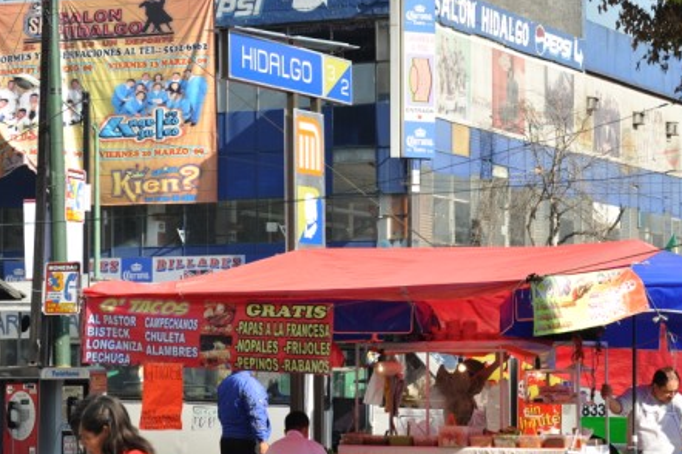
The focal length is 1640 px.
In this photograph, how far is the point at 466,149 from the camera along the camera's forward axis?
1817 inches

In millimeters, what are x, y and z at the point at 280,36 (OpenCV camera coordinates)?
(-944, -2954, 25354)

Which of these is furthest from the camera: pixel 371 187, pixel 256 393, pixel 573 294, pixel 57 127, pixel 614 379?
pixel 371 187

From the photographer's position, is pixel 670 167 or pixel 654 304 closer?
pixel 654 304

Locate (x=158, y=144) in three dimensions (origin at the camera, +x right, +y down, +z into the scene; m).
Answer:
(-5.27, -2.38, 47.25)

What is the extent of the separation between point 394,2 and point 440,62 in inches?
86.0

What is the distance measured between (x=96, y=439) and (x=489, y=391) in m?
6.61

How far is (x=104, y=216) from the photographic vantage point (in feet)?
159

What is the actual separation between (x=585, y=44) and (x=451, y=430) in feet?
133

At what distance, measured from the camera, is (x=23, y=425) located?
1459 cm

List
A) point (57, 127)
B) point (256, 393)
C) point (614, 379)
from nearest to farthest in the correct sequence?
1. point (256, 393)
2. point (614, 379)
3. point (57, 127)

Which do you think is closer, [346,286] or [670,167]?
[346,286]

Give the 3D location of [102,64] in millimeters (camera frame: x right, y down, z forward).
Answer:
(-6860, -4686, 47174)

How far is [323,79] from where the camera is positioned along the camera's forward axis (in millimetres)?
23892

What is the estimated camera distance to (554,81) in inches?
1963

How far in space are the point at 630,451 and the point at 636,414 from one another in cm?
36

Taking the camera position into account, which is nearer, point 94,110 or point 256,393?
point 256,393

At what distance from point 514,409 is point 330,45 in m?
7.81

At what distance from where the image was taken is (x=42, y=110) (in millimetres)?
23291

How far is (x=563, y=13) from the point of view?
53.3 metres

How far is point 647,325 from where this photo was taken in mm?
15174

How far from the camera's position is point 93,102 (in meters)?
47.6

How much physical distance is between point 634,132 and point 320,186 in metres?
31.2
